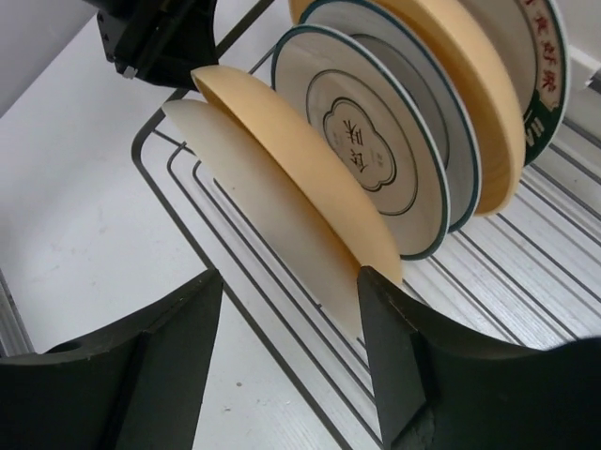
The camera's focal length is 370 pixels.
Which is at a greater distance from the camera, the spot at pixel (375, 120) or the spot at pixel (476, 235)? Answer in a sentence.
Ranking the spot at pixel (375, 120) and the spot at pixel (476, 235) by depth, the farther comes out as the spot at pixel (476, 235).
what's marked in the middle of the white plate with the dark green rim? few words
Chinese-style characters inside a scalloped outline
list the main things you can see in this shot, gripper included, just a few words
dish rack, plates and bowls, black gripper fingers
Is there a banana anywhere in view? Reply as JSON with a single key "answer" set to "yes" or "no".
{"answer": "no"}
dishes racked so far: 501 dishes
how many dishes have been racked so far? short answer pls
501 dishes
